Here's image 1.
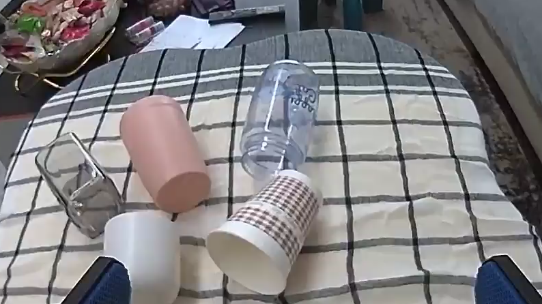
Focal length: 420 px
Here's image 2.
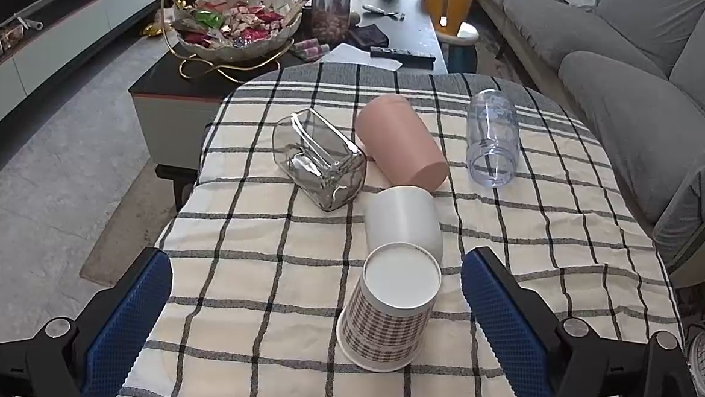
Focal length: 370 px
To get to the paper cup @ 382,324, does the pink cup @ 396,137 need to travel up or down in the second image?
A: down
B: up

A

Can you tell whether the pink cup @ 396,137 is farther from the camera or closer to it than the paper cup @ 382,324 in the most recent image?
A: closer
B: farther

B

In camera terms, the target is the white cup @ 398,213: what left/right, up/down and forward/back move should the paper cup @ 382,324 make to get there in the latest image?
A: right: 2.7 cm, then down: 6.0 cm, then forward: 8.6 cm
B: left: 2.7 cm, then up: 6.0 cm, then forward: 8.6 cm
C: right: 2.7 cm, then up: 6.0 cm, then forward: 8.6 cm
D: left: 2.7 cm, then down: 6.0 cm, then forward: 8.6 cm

C

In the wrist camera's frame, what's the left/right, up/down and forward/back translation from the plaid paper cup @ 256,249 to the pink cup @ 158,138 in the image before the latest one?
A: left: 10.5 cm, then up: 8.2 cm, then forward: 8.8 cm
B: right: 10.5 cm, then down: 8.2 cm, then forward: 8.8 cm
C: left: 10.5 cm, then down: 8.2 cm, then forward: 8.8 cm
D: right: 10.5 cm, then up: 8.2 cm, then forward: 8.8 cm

A

